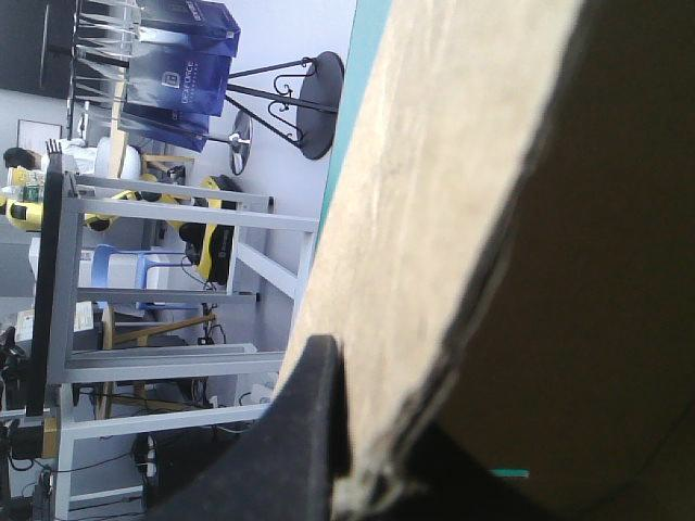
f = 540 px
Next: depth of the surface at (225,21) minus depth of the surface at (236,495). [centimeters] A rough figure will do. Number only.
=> 252
